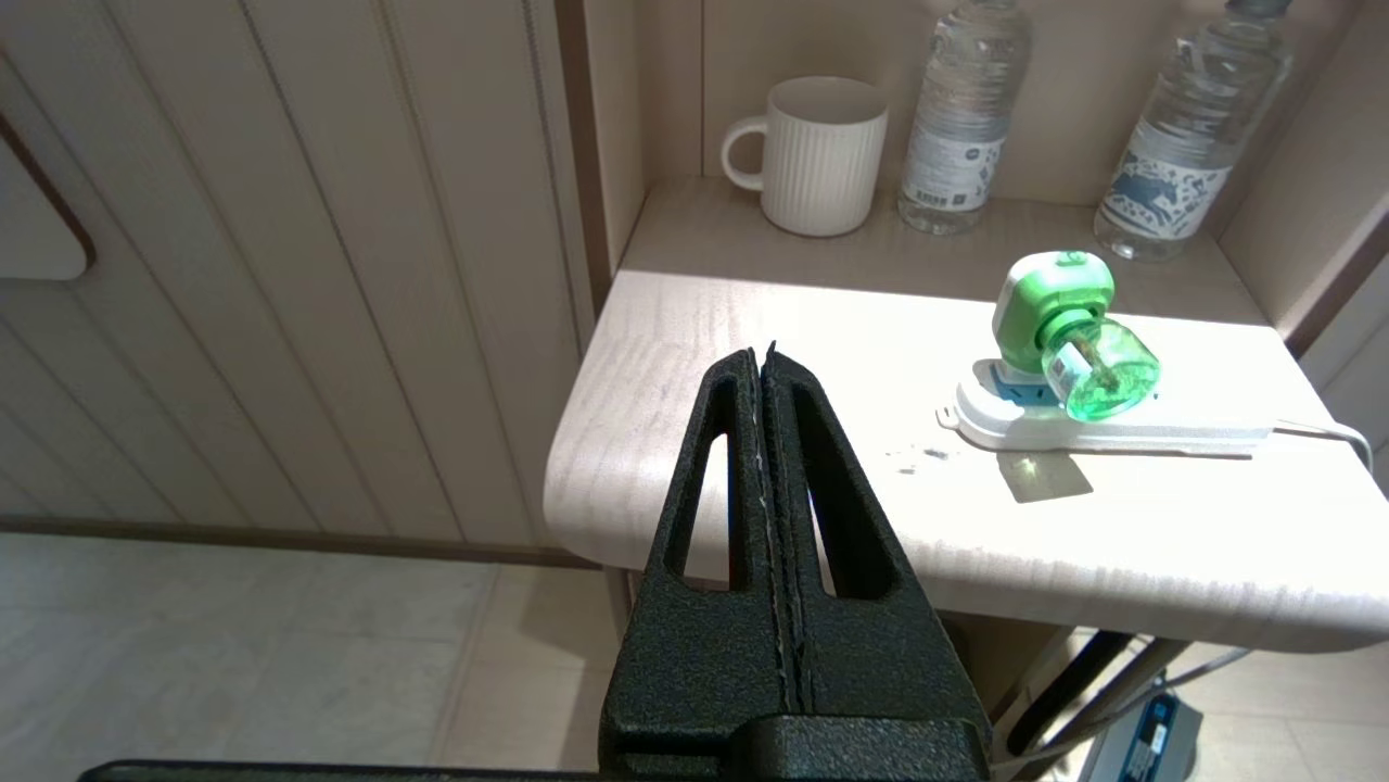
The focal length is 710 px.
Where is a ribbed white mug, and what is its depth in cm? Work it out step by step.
Position in the image: (822, 169)
Edge pixels: (785, 230), (816, 76)
Apparent size = √((816 − 785)² + (230 − 76)²) = 157 px
Real size ≈ 12.3 cm
Depth = focal length × real size / apparent size = 710 × 12.3 / 157 = 55.6 cm
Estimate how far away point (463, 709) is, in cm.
125.7
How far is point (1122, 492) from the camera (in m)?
0.409
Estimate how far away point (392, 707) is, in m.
1.268
